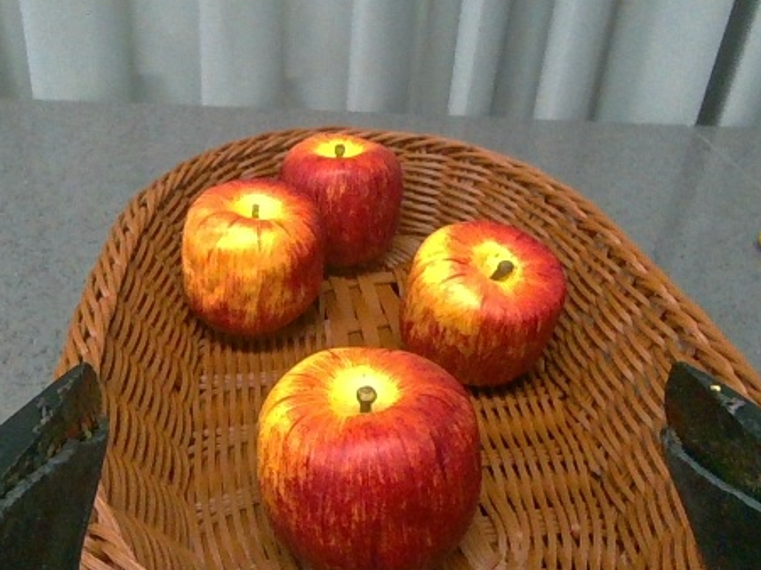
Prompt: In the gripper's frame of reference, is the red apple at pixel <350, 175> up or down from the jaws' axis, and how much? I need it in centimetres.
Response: down 7.7

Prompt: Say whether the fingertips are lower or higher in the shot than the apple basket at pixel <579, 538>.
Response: higher

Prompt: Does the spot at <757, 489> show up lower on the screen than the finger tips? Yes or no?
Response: yes

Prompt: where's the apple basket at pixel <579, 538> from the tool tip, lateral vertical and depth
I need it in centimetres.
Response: right 8.6 / down 14.2 / forward 7.3

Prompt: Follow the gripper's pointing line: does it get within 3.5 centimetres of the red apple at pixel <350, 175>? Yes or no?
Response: no

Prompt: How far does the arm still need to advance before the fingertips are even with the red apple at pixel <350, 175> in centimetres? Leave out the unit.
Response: 23.4

